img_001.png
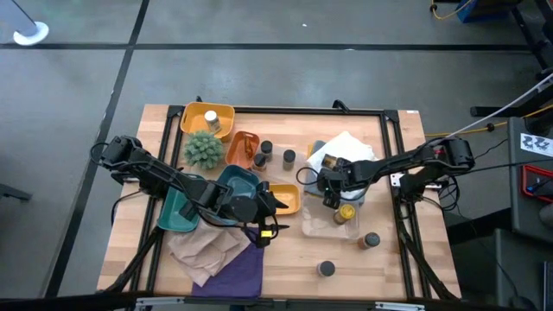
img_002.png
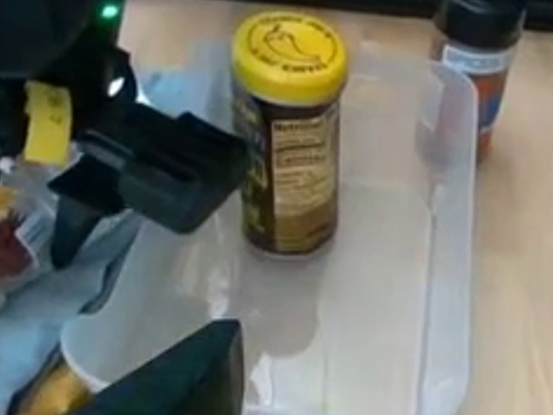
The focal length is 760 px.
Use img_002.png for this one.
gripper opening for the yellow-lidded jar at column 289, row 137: 1.7 inches
